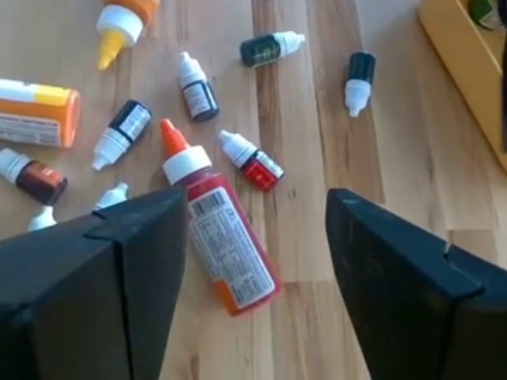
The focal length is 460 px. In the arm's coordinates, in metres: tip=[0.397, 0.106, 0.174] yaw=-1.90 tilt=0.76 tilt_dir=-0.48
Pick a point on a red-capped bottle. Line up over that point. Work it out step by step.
Red-capped bottle: pixel (221, 220)
Spot straight below the gripper: (194, 272)
Error right in the image ≈ 0.012 m
Error up in the image ≈ 0.025 m
Image right, in the arm's axes = (cos(yaw), sin(yaw)) = (cos(-1.90), sin(-1.90)) = (-0.323, -0.946)
Image up, in the arm's axes = (-sin(yaw), cos(yaw)) = (0.946, -0.323)
Move = error right * image right + error up * image up = 0.012 * (-0.323, -0.946) + 0.025 * (0.946, -0.323) = (0.020, -0.019) m
New position = tip + move = (0.397, 0.106) + (0.020, -0.019) = (0.417, 0.087) m
Length of the move = sqrt(0.020^2 + (-0.019)^2) = 0.028 m
Lined up to begin with (within 0.02 m)? 0.028 >= 0.02, so no
